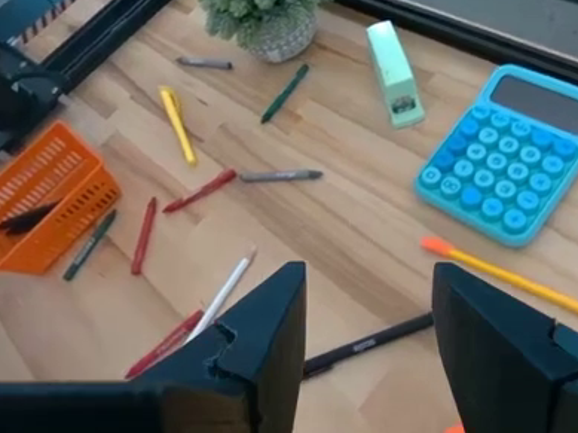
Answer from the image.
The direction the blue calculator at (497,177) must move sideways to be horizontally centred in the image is left.
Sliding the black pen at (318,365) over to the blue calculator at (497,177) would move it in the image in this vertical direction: up.
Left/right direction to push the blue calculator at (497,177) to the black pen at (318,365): left.
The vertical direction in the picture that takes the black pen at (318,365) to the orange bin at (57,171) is up.
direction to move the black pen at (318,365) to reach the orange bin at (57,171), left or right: left
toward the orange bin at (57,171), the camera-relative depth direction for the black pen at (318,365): farther
